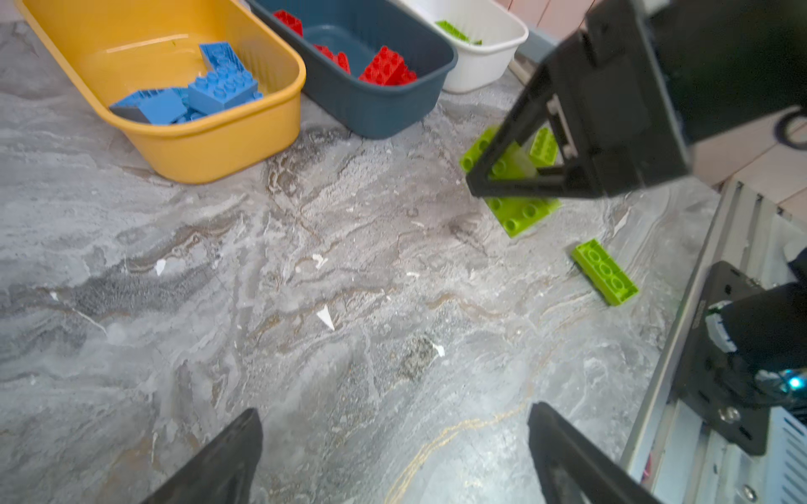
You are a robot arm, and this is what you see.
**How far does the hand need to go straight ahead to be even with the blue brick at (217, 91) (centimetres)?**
22.6 cm forward.

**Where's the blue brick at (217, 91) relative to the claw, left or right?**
The blue brick at (217, 91)? left.

